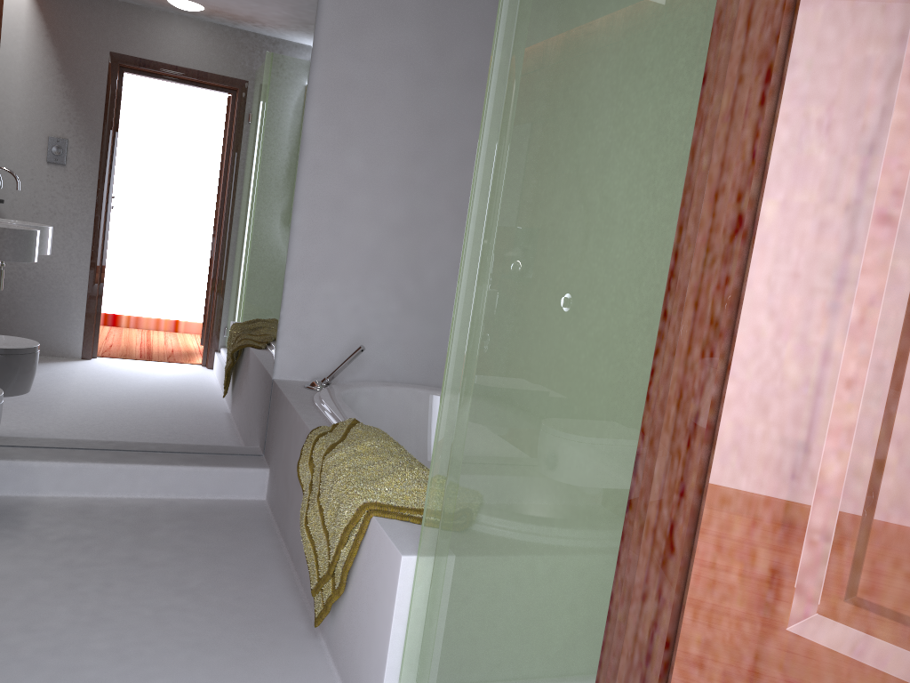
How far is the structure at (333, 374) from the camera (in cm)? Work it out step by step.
Opposite edges: (308, 389), (364, 347)
True size ≈ 28.2 cm
Apparent size = sqrt((364 - 308)^2 + (389 - 347)^2) = 70 px
Focal length ≈ 790 px
Distance from the camera = focal length * true size / apparent size = 790 * 28.2 / 70 = 318.3 cm
